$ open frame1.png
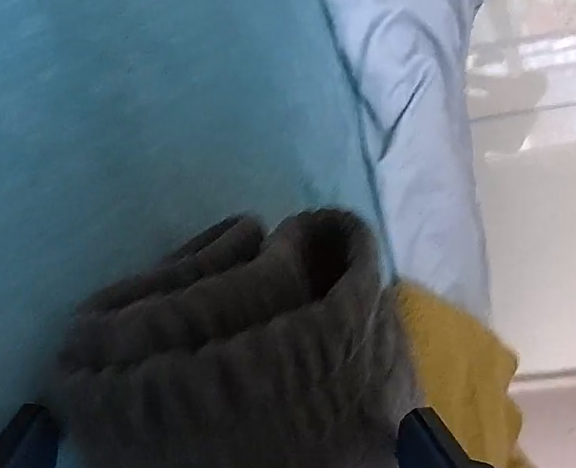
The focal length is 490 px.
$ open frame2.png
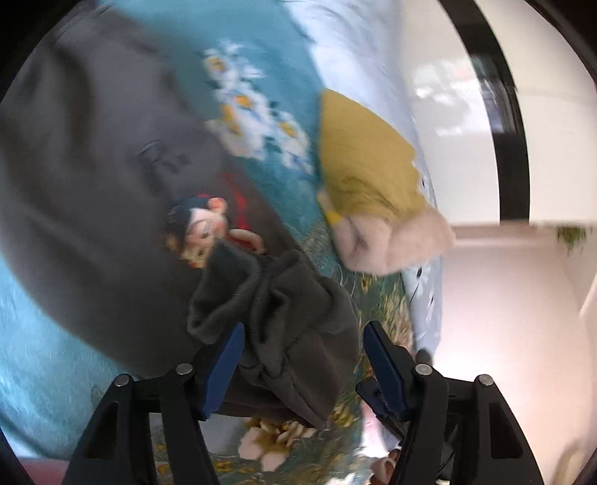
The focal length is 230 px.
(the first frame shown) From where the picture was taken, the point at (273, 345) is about 10.8 centimetres away.
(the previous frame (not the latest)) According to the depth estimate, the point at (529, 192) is 146.1 centimetres from the camera.
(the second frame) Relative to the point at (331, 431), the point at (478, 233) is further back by 186.3 centimetres.
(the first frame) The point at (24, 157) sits 11.7 centimetres from the camera.
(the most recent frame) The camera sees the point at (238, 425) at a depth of 19.4 centimetres.
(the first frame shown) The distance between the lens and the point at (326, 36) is 39.0 centimetres.
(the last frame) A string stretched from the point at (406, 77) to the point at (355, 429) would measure 167.3 centimetres.
